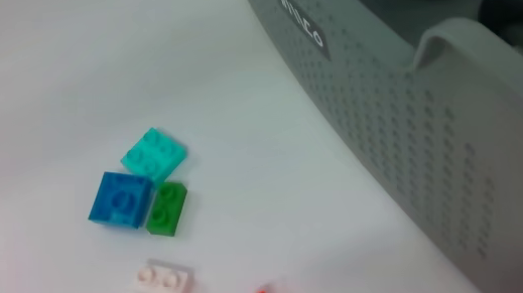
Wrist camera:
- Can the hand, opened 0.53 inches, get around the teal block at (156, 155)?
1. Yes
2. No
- 2. No
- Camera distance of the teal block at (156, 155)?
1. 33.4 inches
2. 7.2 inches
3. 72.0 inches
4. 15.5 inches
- 4. 15.5 inches
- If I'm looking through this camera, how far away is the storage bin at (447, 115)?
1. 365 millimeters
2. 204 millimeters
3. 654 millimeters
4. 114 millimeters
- 2. 204 millimeters
